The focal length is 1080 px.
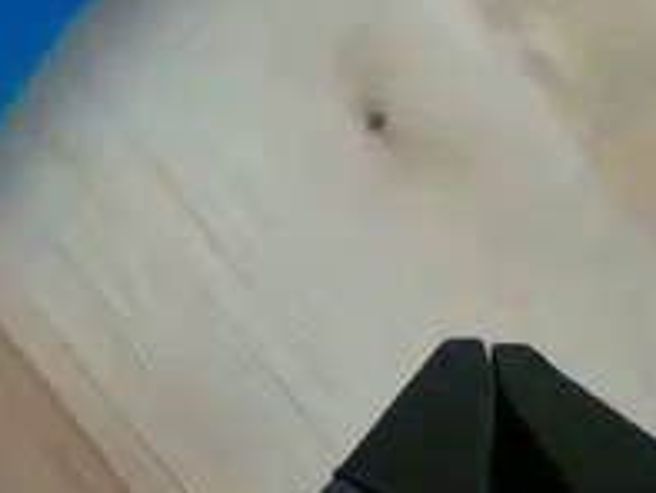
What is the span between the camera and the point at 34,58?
0.582 feet

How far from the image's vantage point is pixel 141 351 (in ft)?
0.61

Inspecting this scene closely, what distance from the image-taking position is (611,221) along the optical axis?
5.80 inches

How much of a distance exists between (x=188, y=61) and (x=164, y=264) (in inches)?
1.34

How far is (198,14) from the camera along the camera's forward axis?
0.17 meters

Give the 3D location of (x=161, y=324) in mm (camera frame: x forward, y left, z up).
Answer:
(183, 27, -13)

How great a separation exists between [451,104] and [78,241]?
71 mm

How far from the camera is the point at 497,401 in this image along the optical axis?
0.298 feet

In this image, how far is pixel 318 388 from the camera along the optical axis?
174mm

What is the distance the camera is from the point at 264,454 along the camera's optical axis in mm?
181

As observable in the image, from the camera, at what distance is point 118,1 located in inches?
6.70

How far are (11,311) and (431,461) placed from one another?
0.13m

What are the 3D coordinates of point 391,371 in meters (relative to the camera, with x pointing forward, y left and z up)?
(0.167, -0.010, -0.019)

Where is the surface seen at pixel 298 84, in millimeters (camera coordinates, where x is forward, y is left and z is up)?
(161, 4, 24)

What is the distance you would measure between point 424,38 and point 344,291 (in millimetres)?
41

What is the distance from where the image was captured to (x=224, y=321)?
0.18 m
